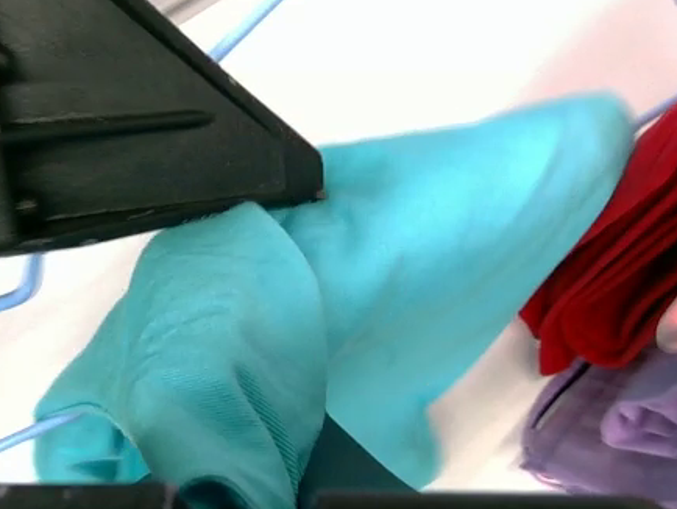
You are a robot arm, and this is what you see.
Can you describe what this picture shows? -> A black gripper is next to a piece of turquoise fabric on a pale surface, with other coloured cloth items off to the right.
Compute the depth of the spot at (674, 495) in camera coordinates. (in inches) -> 11.3in
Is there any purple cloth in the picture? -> Yes, there is purple cloth in the lower right corner.
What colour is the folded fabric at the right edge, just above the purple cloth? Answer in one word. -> Red
